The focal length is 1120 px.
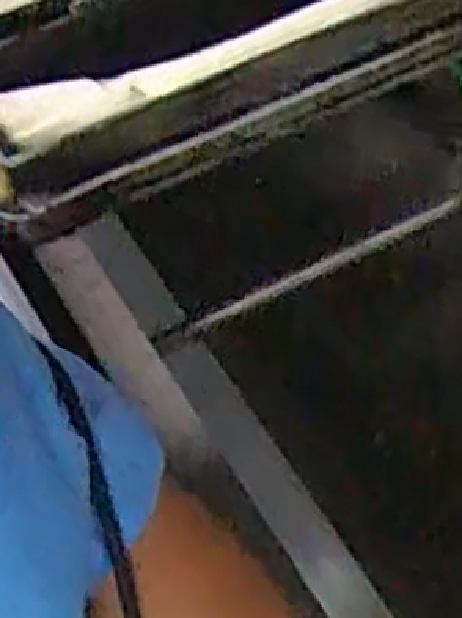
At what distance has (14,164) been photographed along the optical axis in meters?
0.673

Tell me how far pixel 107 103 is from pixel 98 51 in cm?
4.7

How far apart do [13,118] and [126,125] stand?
0.236 feet

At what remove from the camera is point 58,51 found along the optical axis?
2.369 ft

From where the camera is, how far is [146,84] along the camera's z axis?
0.704 metres

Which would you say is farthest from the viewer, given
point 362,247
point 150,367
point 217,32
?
point 362,247

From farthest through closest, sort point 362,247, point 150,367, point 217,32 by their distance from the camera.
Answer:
point 362,247
point 217,32
point 150,367

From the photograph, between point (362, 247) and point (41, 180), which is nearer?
point (41, 180)

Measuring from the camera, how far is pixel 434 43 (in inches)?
31.02

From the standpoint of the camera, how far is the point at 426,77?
812 mm

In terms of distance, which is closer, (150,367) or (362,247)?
(150,367)

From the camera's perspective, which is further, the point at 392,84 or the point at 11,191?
the point at 392,84

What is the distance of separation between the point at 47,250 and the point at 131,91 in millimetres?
116

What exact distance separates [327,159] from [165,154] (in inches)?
4.98

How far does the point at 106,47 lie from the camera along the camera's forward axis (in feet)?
2.381

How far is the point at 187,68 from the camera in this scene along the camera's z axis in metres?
0.720

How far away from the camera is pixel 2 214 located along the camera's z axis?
66.4 centimetres

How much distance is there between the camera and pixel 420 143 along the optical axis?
32.14 inches

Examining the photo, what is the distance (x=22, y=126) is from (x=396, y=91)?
27.4cm

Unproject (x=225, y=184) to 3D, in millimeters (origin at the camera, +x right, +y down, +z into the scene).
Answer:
(-4, -84, 755)

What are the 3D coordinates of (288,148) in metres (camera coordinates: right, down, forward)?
(0.039, -0.109, 0.760)

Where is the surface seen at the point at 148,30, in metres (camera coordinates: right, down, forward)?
(-0.054, -0.184, 0.736)

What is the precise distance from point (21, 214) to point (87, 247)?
0.145 ft
